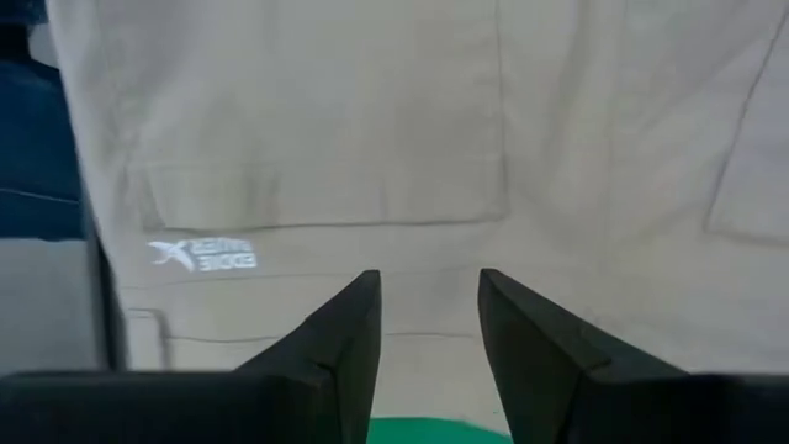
Please report the offset of the pocket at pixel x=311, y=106 from the fingertips as a signed x, y, z triple in cm along the camera axes x right, y down, z forward. [-4.4, -6.5, 5.1]
